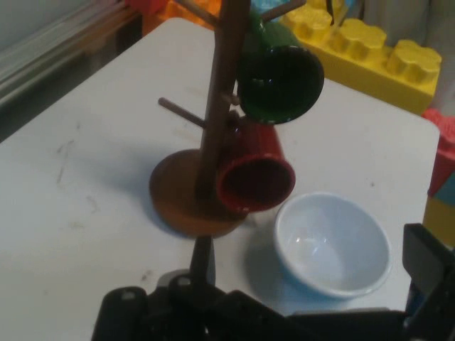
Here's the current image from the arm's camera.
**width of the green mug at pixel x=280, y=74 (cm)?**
Best guess: 8.7 cm.

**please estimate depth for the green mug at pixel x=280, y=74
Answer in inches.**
It's roughly 19.6 in from the lens.

